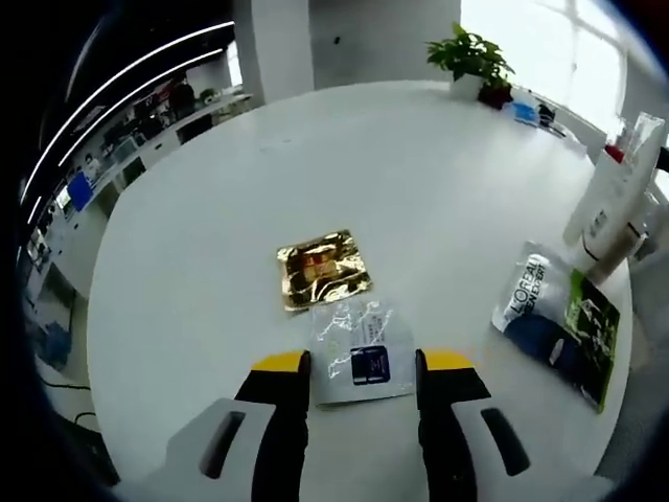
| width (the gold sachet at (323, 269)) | 6.3 cm. |
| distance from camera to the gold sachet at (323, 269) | 16.6 cm. |
